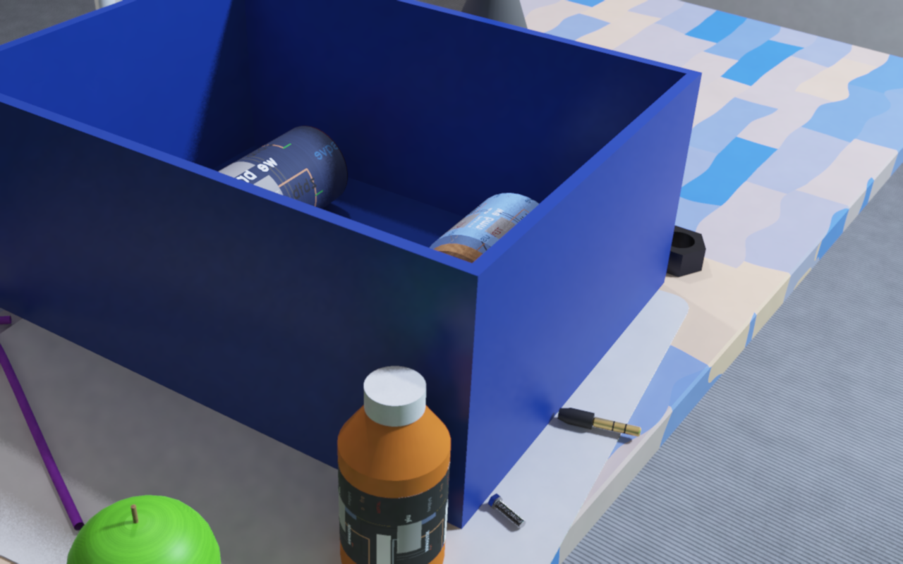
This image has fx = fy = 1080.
Where along the depth axis is the bottle @ (393, 474), counting from the camera (mm)? Tell me briefly. Answer: Looks like 520 millimetres.
Depth comparison between the spot at (456, 22) and the bolt @ (505, 510): which is farther? Answer in a sentence. Answer: That's the spot at (456, 22).
How far off is the plug @ (595, 421) from whoever took this picture (mm)? Answer in a sentence. Answer: The depth is 673 millimetres.
What distance is there between the bolt @ (505, 510) and the plug @ (595, 421) (mm)? Tell me briefly. Answer: Straight line: 96 millimetres.
For this image, determine the depth of the spot at (32, 166). Give it in mm. Answer in a sentence. Answer: It's about 660 millimetres away.
In three-dimensional space, how far apart are the bottle @ (393, 474) and the spot at (226, 333) (mm)? Tell me briefly. Answer: ~167 millimetres
What depth would a depth sensor at the camera report for the spot at (575, 105) (mm)? Answer in a sentence. Answer: Its depth is about 780 millimetres.
Pick the nearer of the spot at (226, 333) and the spot at (543, 34). Tell me briefly. Answer: Should be the spot at (226, 333).
